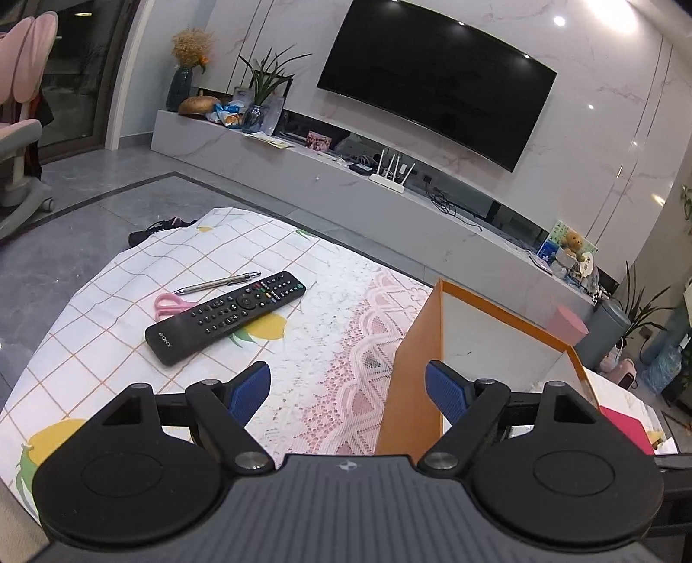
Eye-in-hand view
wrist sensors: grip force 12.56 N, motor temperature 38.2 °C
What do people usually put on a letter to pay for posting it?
A postage stamp.
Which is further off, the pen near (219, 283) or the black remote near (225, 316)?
the pen
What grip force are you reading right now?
12.56 N
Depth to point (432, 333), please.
280 mm
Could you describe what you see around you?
My gripper is over a table with a lemon-patterned cloth, where a black remote, a pen and something with pink handles lie near an open box. Beyond it, a large TV hangs on a pale marble-look wall above a long ledge holding plants, a white router and assorted items. The floor is grey and shiny, and part of a pink chair shows on the left.
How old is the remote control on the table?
I can't tell its age from here.
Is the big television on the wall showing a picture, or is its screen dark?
Its screen is dark.
